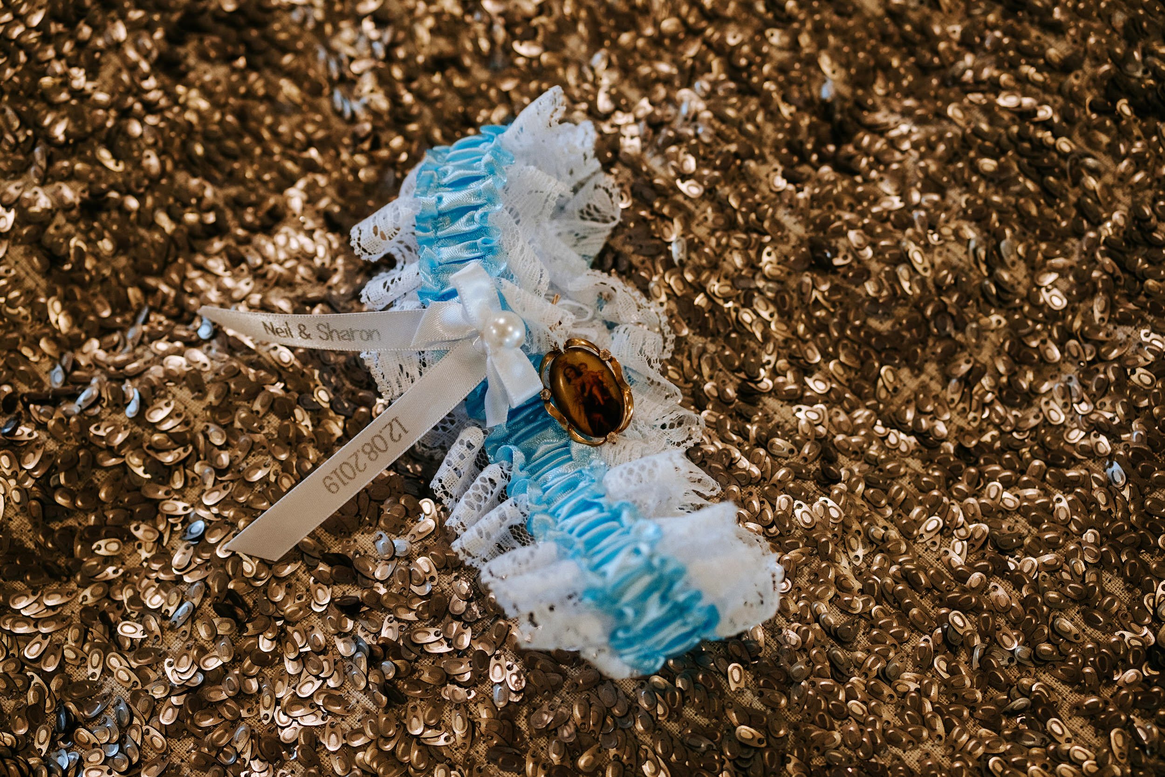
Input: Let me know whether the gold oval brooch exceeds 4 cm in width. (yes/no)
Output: no
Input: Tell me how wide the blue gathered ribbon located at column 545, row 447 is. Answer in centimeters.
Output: 2.3
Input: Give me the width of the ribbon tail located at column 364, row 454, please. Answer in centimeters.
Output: 1.4
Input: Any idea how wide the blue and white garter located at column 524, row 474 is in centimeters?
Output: 7.6
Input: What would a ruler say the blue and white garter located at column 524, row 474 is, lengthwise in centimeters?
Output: 17.4
